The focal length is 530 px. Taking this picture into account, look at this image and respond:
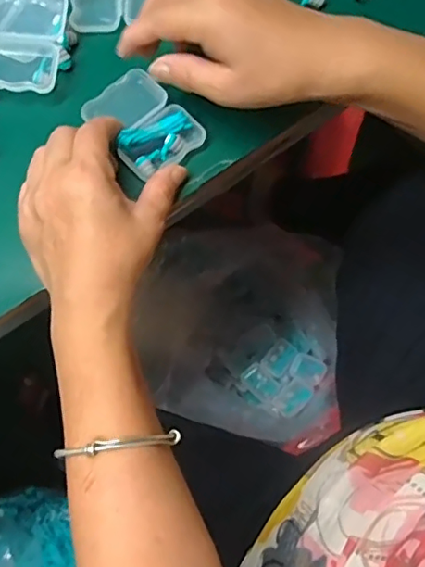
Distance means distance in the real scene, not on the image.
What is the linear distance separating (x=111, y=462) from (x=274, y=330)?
0.577m

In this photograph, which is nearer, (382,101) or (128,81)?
(382,101)

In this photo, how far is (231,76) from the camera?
1.042 feet

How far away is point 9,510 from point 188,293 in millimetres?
421

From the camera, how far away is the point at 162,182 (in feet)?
1.121

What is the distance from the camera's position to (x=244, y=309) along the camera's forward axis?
0.836 meters

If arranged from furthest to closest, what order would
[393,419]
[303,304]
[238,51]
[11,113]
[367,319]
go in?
[303,304]
[367,319]
[393,419]
[11,113]
[238,51]

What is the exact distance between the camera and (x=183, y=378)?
78.1 cm

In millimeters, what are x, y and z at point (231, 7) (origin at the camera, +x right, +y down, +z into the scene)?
(9, -152, 307)

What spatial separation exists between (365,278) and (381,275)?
1.7cm

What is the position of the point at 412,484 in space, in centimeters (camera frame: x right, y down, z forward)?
(11.6, 11.8, 31.9)

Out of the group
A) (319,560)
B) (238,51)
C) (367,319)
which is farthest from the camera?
(367,319)

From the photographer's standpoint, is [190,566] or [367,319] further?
[367,319]

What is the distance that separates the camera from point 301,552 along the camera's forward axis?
1.179 ft

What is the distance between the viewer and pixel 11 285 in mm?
339

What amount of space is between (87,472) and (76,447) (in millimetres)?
14

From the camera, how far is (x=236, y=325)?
0.818 meters

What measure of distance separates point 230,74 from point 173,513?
24.5 cm

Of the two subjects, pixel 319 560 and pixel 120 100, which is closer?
pixel 319 560

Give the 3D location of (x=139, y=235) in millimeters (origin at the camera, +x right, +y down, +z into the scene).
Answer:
(-44, -28, 313)

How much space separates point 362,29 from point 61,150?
0.188 m

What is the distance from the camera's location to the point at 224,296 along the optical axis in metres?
0.838

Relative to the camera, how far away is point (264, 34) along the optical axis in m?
0.309
